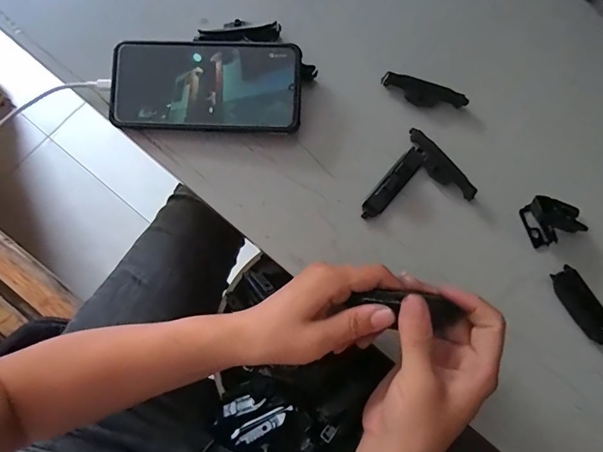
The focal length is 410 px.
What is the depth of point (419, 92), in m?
0.371
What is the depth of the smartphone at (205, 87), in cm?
36.7
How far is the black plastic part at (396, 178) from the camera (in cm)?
36.6
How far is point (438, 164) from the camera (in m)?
0.367
